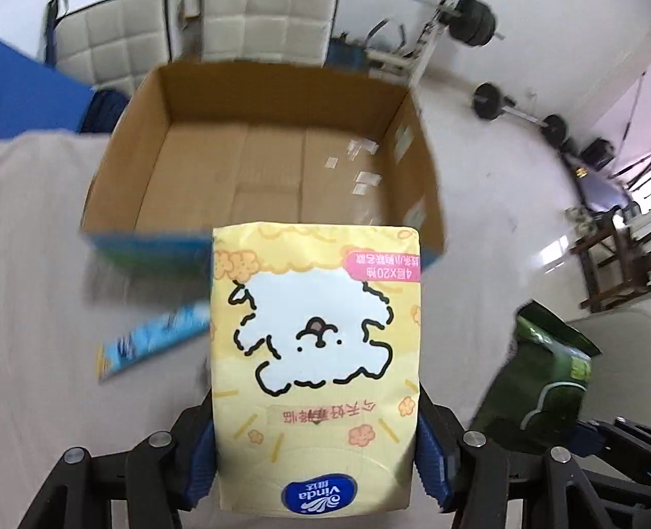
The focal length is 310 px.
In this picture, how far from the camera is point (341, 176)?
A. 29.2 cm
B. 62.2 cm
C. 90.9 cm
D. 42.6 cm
D. 42.6 cm
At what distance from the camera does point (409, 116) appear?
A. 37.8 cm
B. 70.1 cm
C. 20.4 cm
A. 37.8 cm
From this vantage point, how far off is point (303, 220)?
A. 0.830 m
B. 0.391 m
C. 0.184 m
B. 0.391 m
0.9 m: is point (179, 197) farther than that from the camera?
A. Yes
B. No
B. No
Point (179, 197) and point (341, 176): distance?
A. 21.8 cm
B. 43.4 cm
A. 21.8 cm
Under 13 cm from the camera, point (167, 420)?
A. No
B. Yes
A. No
